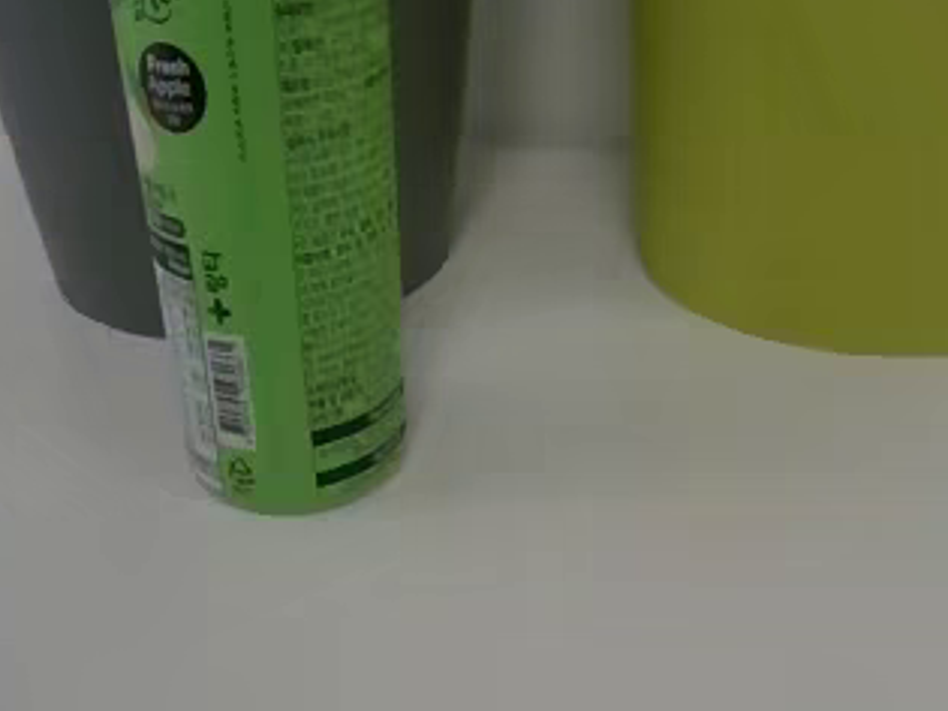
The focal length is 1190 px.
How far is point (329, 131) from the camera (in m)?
0.263
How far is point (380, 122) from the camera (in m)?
0.275
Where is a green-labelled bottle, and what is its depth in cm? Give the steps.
Location: (260, 131)
Edges: (114, 47), (389, 18)
Apparent span = √((389 − 114)² + (47 − 18)²) = 277 px
Actual span ≈ 6.2 cm
Distance = focal length × actual span / apparent span = 1190 × 6.2 / 277 = 26.6 cm
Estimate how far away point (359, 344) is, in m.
0.298
